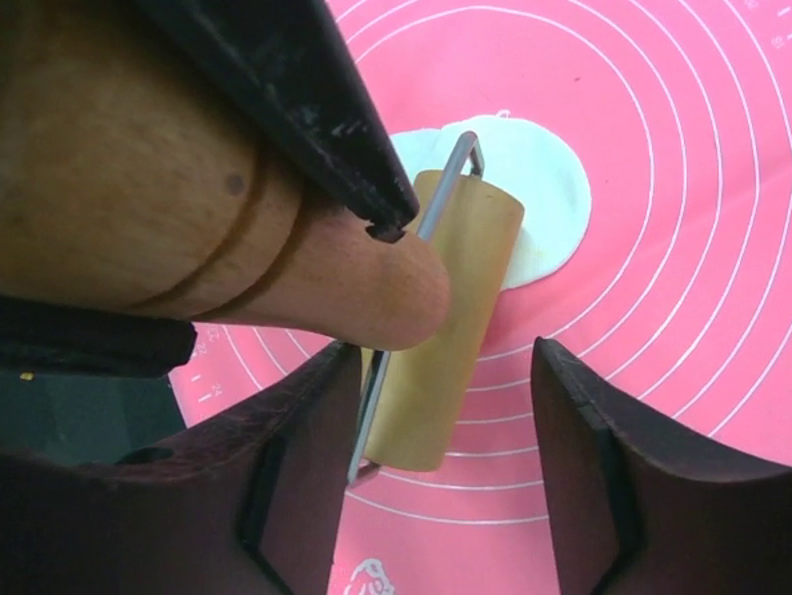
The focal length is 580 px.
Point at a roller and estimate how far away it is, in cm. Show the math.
Location: (428, 371)
Edge pixels: (396, 467), (491, 185)
Size in the image = √((491 − 396)² + (467 − 185)²) = 298 px
Real size ≈ 9.1 cm
Depth = focal length × real size ÷ size in the image = 580 × 9.1 ÷ 298 = 17.7 cm
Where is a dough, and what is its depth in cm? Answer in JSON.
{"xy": [535, 168], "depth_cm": 22.6}
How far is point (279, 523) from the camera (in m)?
0.08
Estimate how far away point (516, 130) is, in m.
0.23
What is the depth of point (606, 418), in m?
0.09
